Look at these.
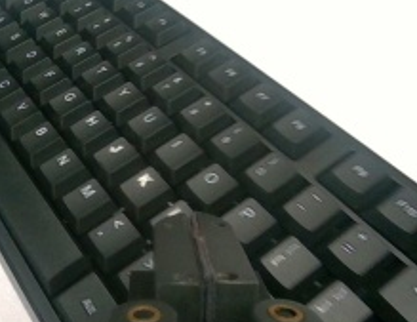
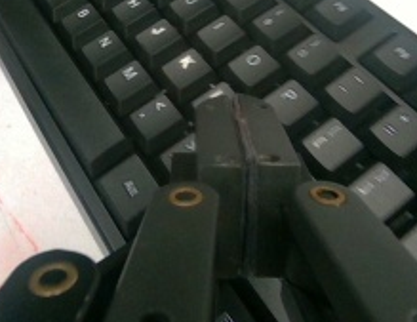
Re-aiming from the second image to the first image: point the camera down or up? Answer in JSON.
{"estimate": "up"}

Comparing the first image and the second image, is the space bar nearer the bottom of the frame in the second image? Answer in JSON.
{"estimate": "no"}

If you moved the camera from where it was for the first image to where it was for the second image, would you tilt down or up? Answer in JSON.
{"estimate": "down"}

